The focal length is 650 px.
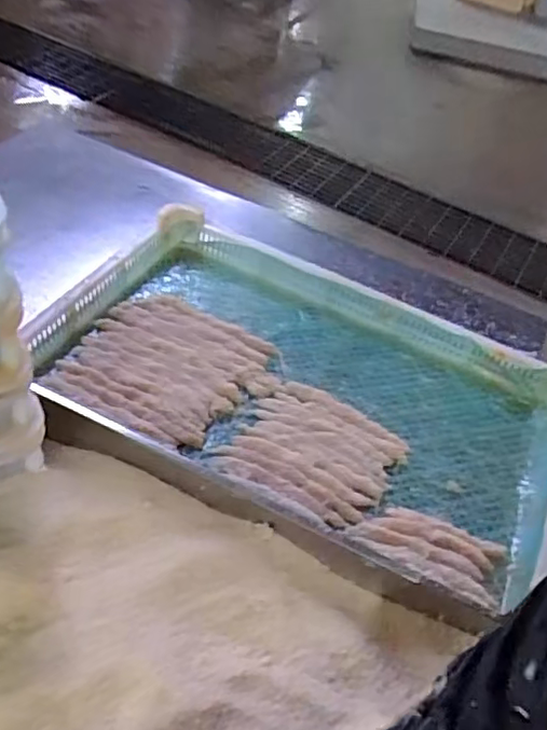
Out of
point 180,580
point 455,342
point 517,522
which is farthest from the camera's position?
point 455,342

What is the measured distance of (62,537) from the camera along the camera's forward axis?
22.08 inches

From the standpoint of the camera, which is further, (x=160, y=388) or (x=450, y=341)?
(x=450, y=341)

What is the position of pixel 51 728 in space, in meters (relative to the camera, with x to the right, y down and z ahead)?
(-0.163, 0.267, 0.461)

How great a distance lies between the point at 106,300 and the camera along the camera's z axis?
0.82 m

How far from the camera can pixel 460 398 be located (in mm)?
810

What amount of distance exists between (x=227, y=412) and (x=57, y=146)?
676 mm

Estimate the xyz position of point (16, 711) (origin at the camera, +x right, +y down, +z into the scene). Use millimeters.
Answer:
(-188, 254, 459)

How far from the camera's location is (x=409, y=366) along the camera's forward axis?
2.734 feet

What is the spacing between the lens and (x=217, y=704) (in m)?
0.49

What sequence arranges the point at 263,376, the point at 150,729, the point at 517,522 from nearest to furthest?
1. the point at 150,729
2. the point at 517,522
3. the point at 263,376

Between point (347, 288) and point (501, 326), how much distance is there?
25.5 cm

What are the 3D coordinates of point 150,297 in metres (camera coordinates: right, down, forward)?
(-0.160, -0.088, 0.845)

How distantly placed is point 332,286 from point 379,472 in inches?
11.37

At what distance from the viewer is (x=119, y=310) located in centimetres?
81.4

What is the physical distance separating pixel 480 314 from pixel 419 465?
347 mm

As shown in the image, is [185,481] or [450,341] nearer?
[185,481]

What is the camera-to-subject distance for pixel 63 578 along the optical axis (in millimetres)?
543

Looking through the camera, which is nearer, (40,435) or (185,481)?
(40,435)

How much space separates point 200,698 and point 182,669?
27 millimetres

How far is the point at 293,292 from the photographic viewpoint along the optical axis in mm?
897

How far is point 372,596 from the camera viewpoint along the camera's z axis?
1.829 ft

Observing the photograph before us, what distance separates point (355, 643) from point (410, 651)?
0.155 ft
